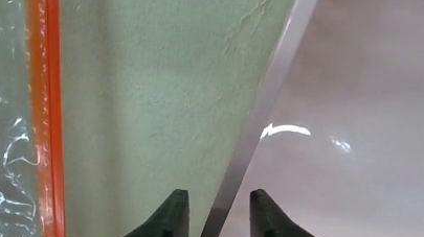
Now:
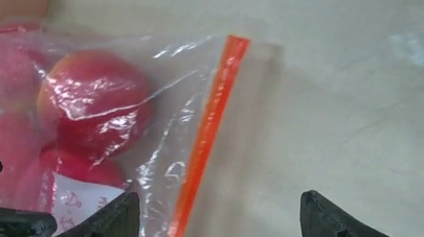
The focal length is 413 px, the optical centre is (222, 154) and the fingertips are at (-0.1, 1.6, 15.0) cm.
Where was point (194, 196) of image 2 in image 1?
[60, 173]
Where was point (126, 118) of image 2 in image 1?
out of view
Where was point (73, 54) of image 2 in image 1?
out of view
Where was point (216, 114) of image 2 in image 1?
[48, 52]
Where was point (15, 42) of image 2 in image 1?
out of view
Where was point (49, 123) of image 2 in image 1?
out of view
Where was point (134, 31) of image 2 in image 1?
out of view
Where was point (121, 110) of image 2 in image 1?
out of view
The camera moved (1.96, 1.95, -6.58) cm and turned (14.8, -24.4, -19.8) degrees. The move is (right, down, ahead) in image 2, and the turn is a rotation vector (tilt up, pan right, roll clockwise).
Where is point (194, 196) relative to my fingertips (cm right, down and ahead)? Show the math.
Same point in image 1: (60, 173)
Lens distortion: small
Without the rotation = (60, 173) rotated by (-14.8, 24.4, 19.8) degrees = (224, 253)
Shift in y = 253 - 196 = 57 px
Pixels from centre = 253 - 154 = 99 px
Depth = (focal length · move down - pixels from centre · move ahead) / shift = (413 · 1.95 - 99 · (-6.58)) / 57 = (805.35 - (-651.42)) / 57 = 1456.77 / 57 = 25.6 cm
Right of the camera = (x - centre x) · depth / focal length = (194 - 222) · 25.6 / 413 = -1.7 cm
Down from the camera = (y - centre y) · depth / focal length = (196 - 154) · 25.6 / 413 = 2.6 cm
Offset = (right, down, depth) - fingertips = (-1.7, 2.6, 25.6) - (-0.1, 1.6, 15.0) = (-1.6, 1.0, 10.6) cm
Would closing now pinch that exact spot? no
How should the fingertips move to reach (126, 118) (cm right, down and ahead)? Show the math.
Same point in image 1: out of view, so can't triangulate
Depth ≈ 27.7 cm
Right of the camera = (x - centre x) · depth / focal length = (126 - 222) · 27.7 / 413 = -6.4 cm
Down from the camera = (y - centre y) · depth / focal length = (118 - 154) · 27.7 / 413 = -2.4 cm
Offset = (right, down, depth) - fingertips = (-6.4, -2.4, 27.7) - (-0.1, 1.6, 15.0) = (-6.3, -4.0, 12.7) cm
Would closing now pinch that exact spot? no
